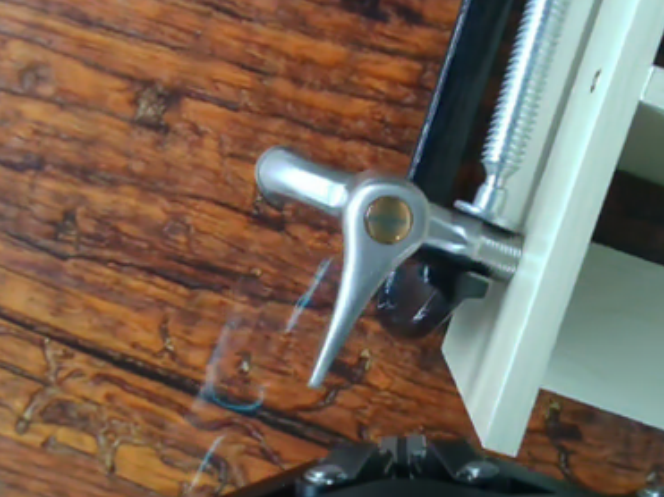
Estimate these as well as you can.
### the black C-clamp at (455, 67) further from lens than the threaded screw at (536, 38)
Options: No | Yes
Yes

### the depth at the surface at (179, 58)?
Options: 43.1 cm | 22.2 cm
43.1 cm

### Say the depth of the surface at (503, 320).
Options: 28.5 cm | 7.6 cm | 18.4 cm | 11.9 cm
28.5 cm

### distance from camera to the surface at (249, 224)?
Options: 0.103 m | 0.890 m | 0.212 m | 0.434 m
0.434 m

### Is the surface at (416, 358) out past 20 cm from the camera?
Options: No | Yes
Yes

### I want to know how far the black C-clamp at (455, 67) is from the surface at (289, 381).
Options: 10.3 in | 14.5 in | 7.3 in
7.3 in

